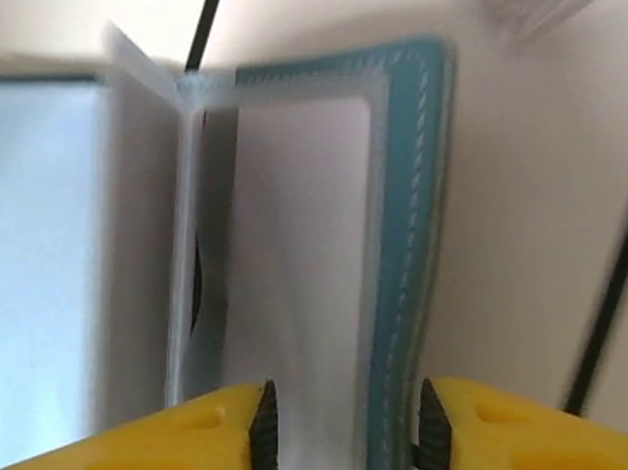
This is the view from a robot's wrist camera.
(1) Distance from the end of the fingers to the card holder at pixel <275, 187>, please. A rough figure will do.
Solution: 6cm
